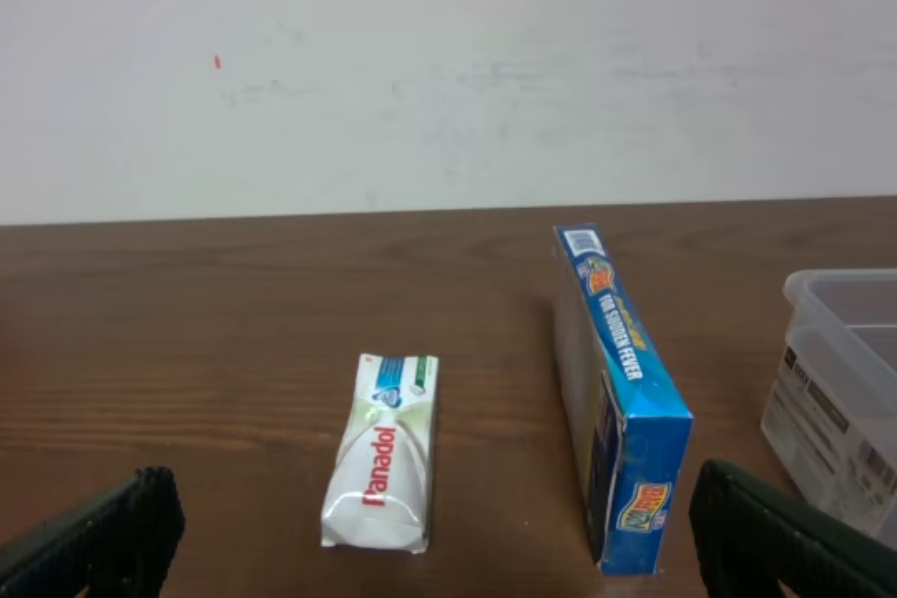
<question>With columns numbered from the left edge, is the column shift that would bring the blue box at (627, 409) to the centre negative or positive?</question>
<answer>negative</answer>
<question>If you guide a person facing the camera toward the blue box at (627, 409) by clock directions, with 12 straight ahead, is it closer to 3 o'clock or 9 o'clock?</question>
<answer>9 o'clock</answer>
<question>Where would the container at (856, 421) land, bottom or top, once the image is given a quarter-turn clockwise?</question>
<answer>bottom</answer>
